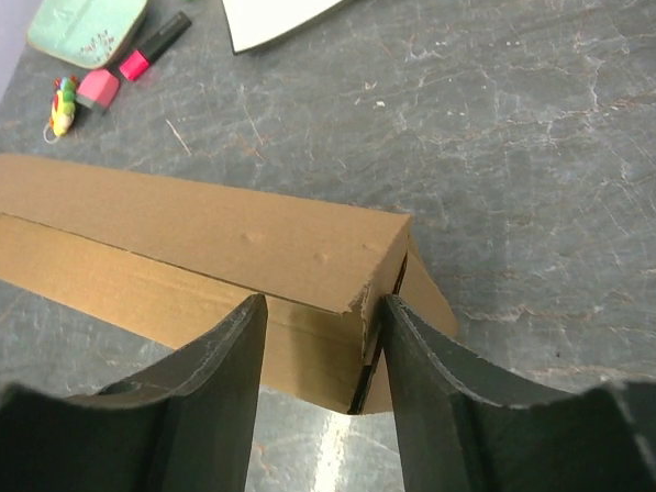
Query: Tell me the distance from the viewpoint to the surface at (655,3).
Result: 32.4 centimeters
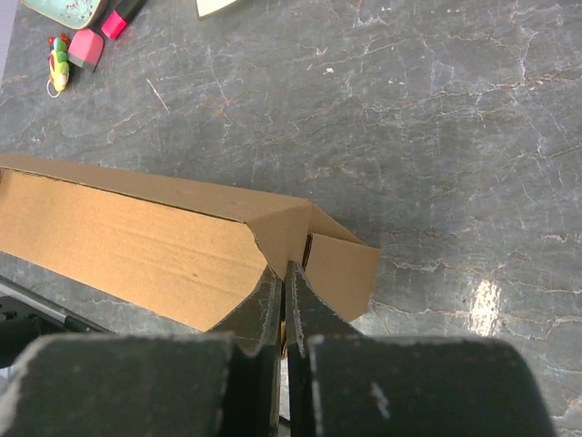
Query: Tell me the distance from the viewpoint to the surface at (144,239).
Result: 20.0 centimeters
